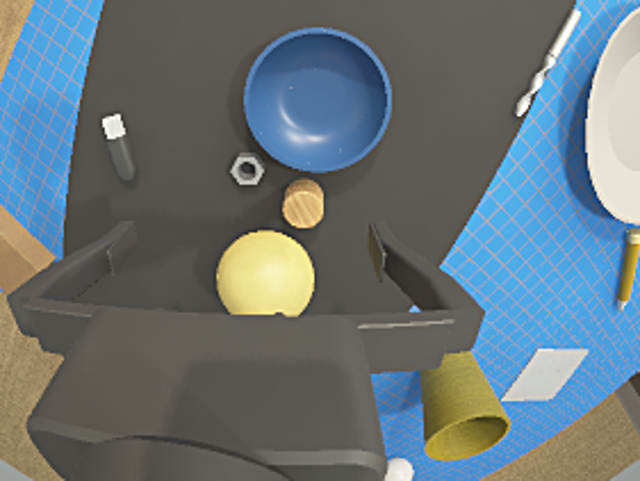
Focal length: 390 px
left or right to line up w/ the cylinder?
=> right
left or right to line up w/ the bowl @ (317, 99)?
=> right
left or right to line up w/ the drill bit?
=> right
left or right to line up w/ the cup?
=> right
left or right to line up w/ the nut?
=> left
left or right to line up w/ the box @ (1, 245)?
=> left
